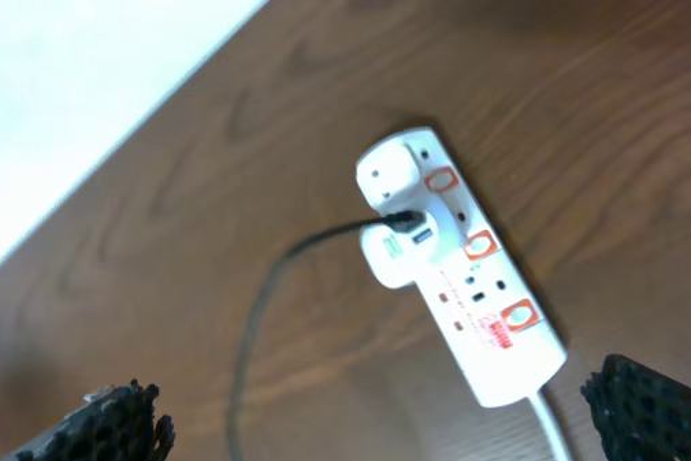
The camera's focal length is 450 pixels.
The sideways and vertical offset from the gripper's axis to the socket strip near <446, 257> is 63 mm right and 70 mm down.
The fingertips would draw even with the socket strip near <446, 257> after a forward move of 213 mm.
